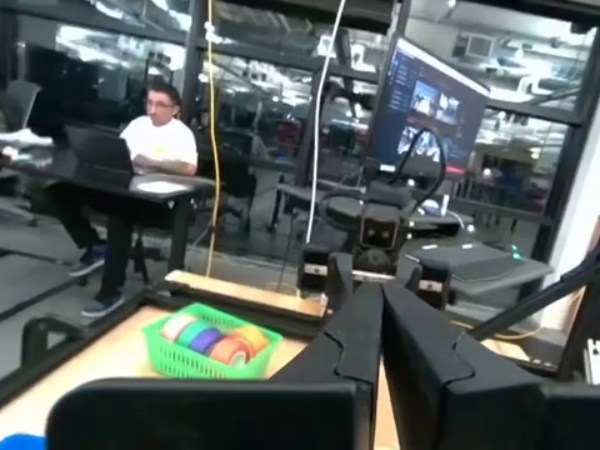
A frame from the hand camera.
closer one? the spot at <196, 188> / the spot at <255, 110>
spot at <196, 188>
Please give distance of the spot at <515, 194> from the spot at <196, 188>. Use meters. Digits only.
2.69
The spot at <33, 281> or the spot at <435, 81>: which one is nearer the camera?
spot at <435, 81>
Can you estimate how far the spot at <170, 66> is from the spot at <575, 106> (meters)? Digits only.
3.51
Is the spot at <575, 106> nearer than 6.4 meters to the camera or not? Return a boolean.
true
How long would a straight line from the spot at <435, 81> to the spot at <33, 281> be (meters)? Digits only.
2.45
The spot at <515, 194> is less than 1.5 meters from camera, true? Return a boolean.
false
